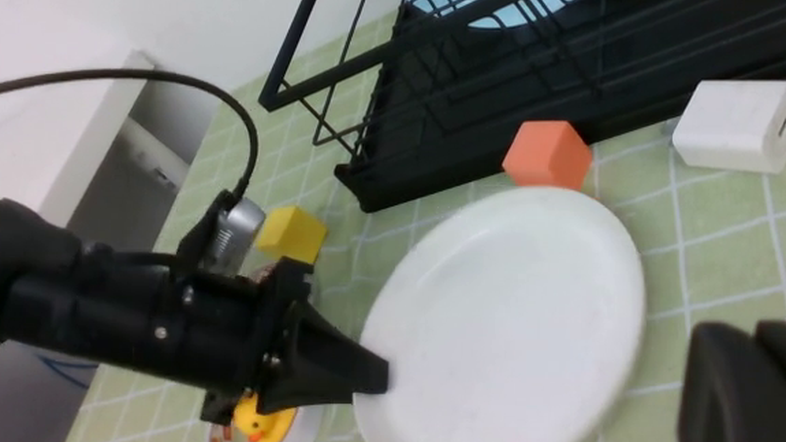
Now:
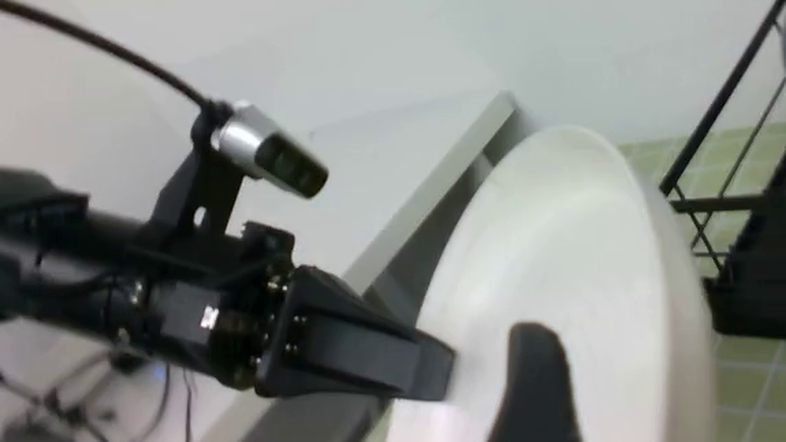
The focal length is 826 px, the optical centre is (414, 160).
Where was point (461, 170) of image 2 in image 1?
[107, 144]
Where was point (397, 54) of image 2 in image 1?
[5, 40]
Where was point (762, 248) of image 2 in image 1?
[384, 122]
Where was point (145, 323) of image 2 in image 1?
on the gripper
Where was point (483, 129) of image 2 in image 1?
[122, 95]
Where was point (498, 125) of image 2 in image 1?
[138, 87]
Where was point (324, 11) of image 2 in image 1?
out of view
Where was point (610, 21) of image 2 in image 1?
out of view
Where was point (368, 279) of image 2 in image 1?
hidden
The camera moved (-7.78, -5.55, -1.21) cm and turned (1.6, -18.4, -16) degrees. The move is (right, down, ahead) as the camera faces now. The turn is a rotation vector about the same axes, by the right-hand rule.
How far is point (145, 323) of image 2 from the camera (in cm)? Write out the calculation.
Match in image 1: it moves with the camera, so can't triangulate
Depth by eye ≈ 33.2 cm
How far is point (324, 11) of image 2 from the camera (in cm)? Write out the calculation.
Match in image 1: out of view, so can't triangulate
Depth by eye ≈ 117.8 cm
